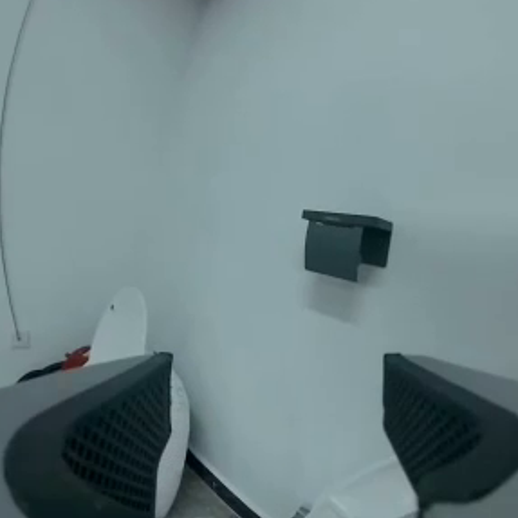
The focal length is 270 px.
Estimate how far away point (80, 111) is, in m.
0.998
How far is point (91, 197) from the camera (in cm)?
108.4
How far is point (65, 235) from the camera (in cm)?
101.5
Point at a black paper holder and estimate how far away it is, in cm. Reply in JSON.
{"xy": [345, 242], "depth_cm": 52.9}
